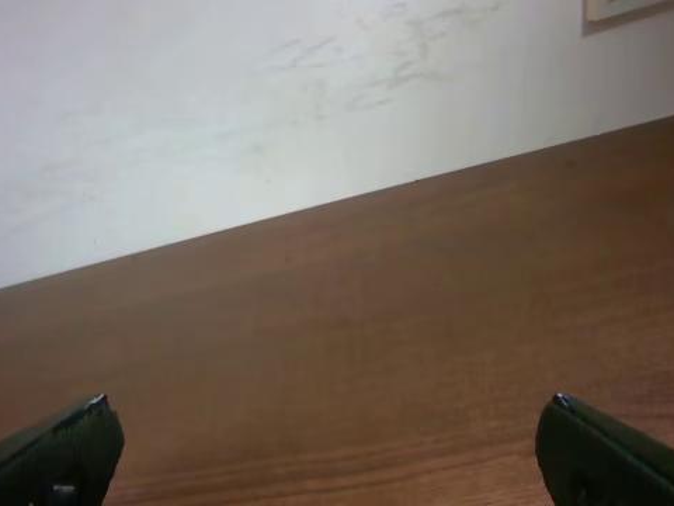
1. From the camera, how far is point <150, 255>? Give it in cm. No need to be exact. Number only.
62
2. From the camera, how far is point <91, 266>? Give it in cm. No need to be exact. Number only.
64
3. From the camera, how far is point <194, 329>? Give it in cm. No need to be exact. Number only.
44
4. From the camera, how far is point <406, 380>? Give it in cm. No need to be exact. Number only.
32
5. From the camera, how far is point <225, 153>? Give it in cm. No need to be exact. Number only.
58
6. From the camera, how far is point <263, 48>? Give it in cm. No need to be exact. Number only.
53
